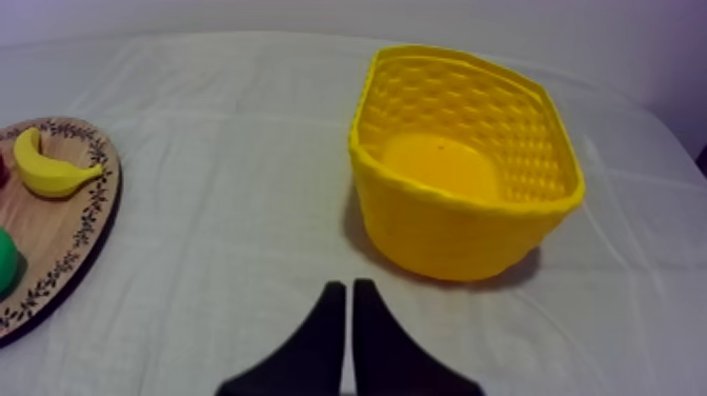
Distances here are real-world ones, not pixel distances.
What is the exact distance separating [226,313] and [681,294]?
17.92 inches

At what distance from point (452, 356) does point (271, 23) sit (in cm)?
53.1

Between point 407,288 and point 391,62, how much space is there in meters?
0.212

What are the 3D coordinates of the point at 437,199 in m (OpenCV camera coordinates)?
(0.043, 0.000, 0.244)

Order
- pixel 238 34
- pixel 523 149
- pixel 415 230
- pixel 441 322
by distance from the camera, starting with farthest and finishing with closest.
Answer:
pixel 238 34 > pixel 523 149 > pixel 441 322 > pixel 415 230

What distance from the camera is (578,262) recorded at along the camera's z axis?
0.356 m

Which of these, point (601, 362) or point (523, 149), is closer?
point (601, 362)

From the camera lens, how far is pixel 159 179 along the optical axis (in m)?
0.346

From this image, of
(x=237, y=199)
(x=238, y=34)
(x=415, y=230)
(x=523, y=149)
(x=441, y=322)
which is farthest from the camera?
(x=238, y=34)

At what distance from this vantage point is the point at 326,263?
1.033 feet

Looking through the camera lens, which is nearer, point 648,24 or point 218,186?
point 218,186

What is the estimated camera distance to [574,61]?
63.2cm

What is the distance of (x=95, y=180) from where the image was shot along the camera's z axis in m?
0.320

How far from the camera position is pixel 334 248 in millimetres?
327

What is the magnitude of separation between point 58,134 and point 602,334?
0.588m

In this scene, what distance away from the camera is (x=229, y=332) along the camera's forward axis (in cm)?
26.1

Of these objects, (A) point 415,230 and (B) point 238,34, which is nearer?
(A) point 415,230

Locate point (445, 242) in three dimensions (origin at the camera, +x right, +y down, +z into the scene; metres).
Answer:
(0.054, 0.029, 0.273)

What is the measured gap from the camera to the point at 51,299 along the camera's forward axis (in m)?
0.241

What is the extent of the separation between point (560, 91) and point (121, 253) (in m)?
0.658

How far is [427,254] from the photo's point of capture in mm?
289

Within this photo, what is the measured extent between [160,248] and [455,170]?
293 mm

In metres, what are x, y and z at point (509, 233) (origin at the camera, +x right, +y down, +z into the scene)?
(0.096, 0.022, 0.262)
